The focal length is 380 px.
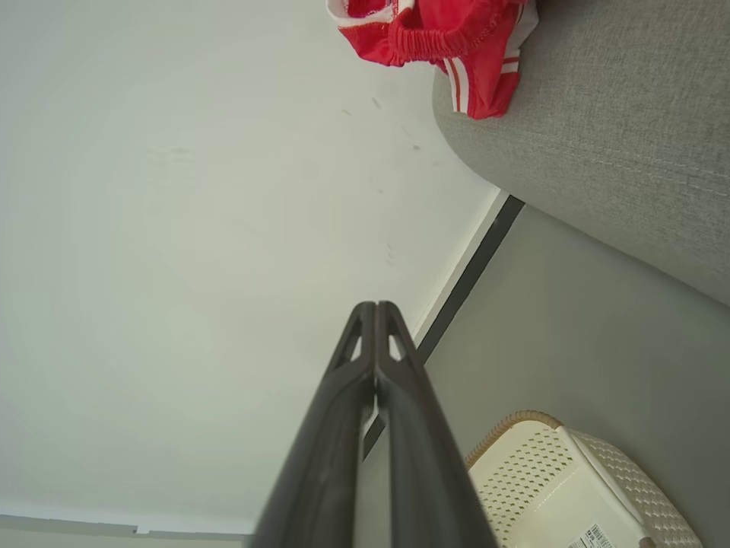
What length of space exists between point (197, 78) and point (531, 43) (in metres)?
0.469

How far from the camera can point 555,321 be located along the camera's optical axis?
58.7cm

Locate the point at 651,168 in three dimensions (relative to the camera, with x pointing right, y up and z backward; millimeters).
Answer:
(150, 56, -187)

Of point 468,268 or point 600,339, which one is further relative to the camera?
point 468,268

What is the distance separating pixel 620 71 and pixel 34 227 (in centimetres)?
77.1

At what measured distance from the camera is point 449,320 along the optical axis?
0.815 m

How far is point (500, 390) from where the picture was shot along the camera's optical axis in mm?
645

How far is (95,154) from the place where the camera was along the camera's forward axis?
577mm

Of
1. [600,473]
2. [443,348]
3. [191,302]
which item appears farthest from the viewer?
[443,348]

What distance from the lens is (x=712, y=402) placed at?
1.187 feet

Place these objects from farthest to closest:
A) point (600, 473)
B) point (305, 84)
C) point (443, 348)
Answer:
point (443, 348) → point (305, 84) → point (600, 473)

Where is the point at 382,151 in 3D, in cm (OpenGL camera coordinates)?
(3.0, 20.4, -63.9)

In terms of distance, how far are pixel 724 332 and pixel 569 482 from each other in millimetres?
271

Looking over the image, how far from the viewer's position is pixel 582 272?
567 millimetres

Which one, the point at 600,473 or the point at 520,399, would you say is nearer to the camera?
the point at 600,473

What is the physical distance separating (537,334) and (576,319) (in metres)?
0.075

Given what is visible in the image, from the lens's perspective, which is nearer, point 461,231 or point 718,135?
point 718,135

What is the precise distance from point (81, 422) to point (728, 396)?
3.566 ft

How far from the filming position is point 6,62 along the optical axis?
1.676 ft

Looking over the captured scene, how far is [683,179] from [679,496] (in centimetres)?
40.2

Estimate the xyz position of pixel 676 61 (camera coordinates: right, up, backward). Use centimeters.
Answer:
(14.6, 10.1, -16.7)

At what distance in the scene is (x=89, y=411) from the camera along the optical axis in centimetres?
76.9

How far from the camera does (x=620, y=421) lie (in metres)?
0.447
